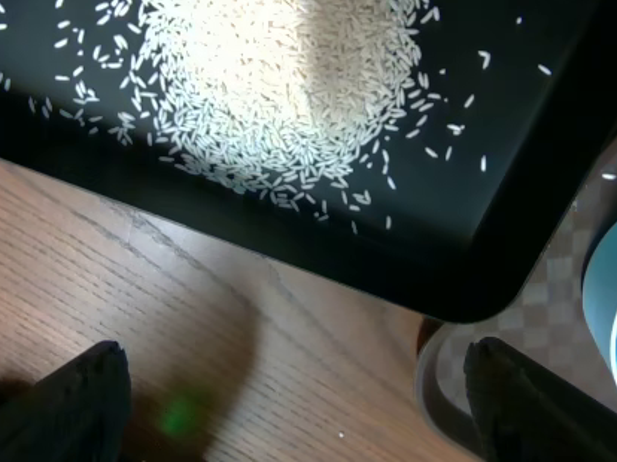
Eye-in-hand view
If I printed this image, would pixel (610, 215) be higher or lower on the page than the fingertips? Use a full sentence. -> In the image, pixel (610, 215) appears higher than the fingertips.
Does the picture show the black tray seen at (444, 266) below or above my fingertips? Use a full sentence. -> The black tray seen at (444, 266) appears above the fingertips in the picture.
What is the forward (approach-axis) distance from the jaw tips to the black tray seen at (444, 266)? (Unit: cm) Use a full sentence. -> Depth-wise, along the approach, the black tray lies in front of the fingers by 12.6 cm.
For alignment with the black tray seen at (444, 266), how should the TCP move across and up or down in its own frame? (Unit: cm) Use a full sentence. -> Aligning the claw with the black tray seen at (444, 266) in the gripper frame takes 7.4 cm right and 6.3 cm down.
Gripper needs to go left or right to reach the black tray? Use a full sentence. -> To line up with the black tray, the gripper must shift right.
